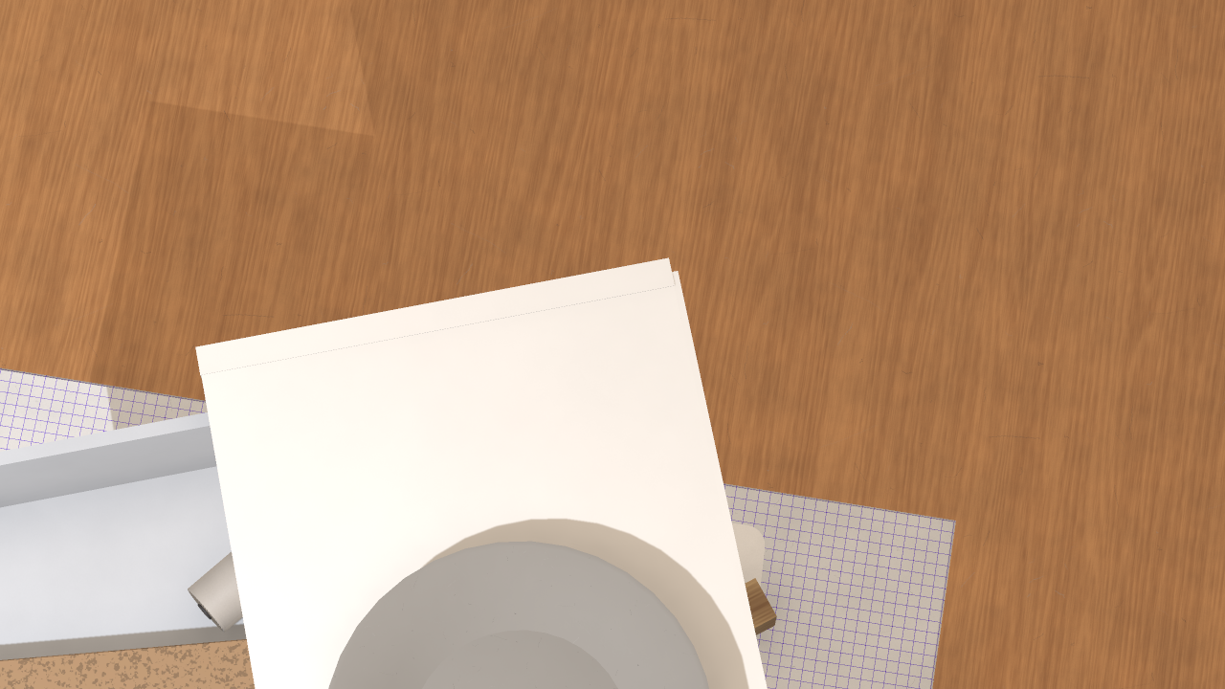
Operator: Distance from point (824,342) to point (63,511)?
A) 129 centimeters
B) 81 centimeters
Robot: A) 129 centimeters
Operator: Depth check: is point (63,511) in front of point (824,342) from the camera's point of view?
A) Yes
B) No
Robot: A) Yes
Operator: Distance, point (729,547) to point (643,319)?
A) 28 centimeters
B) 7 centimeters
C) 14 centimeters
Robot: C) 14 centimeters
